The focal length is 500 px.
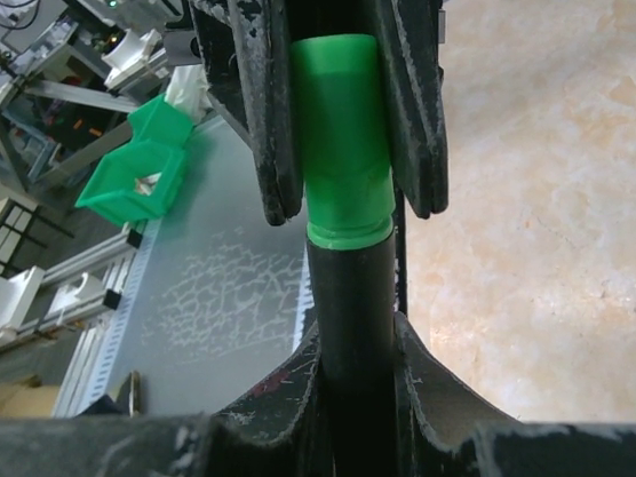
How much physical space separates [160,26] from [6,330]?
0.921 metres

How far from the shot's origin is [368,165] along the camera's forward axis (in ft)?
0.274

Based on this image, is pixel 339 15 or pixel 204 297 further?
pixel 204 297

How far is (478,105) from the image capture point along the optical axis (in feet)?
1.835

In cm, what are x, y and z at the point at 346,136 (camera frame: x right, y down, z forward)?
(0.5, -1.6, 8.1)

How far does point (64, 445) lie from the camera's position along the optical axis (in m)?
0.035

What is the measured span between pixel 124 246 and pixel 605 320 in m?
0.780

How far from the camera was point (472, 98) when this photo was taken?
571 millimetres

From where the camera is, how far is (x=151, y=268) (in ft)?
2.710

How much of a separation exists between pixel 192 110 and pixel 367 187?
992 millimetres

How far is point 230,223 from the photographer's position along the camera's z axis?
2.453 feet

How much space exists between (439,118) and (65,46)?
3354 millimetres

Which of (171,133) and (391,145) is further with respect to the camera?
(171,133)

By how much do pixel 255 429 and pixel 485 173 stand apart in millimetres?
477

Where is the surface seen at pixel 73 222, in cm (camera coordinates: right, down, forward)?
(-169.1, -10.8, 369.2)

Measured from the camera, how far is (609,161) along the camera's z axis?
413 mm

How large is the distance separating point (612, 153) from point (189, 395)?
1.717 ft

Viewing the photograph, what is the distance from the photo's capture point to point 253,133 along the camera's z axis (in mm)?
72

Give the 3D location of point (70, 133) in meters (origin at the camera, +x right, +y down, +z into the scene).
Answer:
(-1.602, -0.685, 3.467)

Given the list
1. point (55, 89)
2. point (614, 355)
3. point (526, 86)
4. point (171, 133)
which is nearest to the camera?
point (614, 355)

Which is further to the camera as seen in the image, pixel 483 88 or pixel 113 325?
pixel 113 325

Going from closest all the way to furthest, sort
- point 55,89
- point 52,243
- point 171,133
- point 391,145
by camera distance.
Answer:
point 391,145 < point 171,133 < point 55,89 < point 52,243

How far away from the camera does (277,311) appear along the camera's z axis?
1.899ft
